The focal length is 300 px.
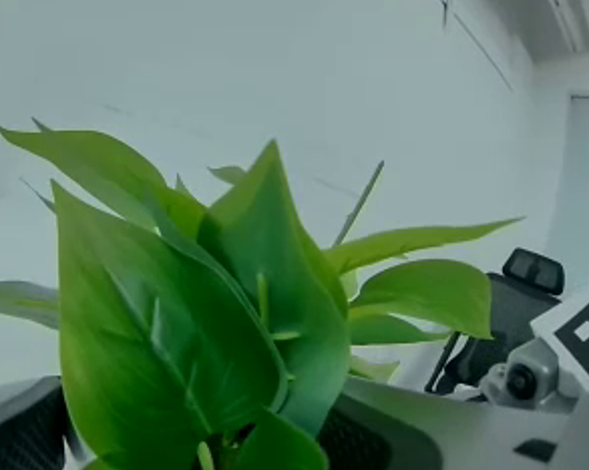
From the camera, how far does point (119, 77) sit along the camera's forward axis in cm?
67.7

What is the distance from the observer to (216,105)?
2.825ft

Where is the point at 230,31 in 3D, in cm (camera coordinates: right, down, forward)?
(-15.2, -63.4, 83.9)

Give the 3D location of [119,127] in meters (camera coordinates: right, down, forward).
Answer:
(-0.455, -0.306, 0.706)

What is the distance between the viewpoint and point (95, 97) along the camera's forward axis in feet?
2.130

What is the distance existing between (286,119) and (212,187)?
34.8 centimetres

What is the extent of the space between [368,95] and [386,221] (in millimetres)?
532

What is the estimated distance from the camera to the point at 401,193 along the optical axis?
1439 mm

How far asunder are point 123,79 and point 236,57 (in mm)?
358

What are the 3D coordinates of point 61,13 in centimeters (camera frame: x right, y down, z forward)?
(-55.9, -62.7, 53.9)

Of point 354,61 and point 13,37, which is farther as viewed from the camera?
point 354,61

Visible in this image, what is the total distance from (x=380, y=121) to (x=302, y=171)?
44.9 cm

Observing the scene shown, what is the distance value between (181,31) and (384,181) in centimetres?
98.0

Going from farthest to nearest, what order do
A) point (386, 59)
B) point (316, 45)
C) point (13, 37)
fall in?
point (386, 59), point (316, 45), point (13, 37)

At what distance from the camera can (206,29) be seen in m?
0.793

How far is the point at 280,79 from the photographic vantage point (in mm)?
973

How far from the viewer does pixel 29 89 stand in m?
0.535

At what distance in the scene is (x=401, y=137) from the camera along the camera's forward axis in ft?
4.504

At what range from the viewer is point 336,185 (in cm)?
120.2

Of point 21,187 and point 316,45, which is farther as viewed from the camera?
point 316,45

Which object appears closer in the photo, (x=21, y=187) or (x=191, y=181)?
(x=21, y=187)

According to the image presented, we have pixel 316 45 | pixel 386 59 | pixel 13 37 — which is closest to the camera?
pixel 13 37

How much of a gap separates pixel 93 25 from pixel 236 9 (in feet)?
1.466
